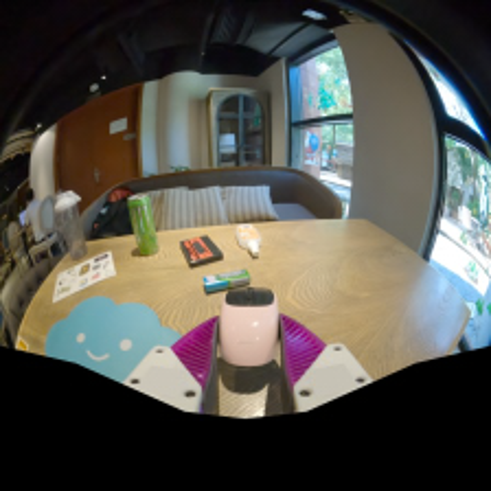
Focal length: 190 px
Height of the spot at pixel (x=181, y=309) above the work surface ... 0 inches.
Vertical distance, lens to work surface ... 9 inches.
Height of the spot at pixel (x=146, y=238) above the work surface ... 2 inches.
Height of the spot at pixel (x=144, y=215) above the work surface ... 4 inches.
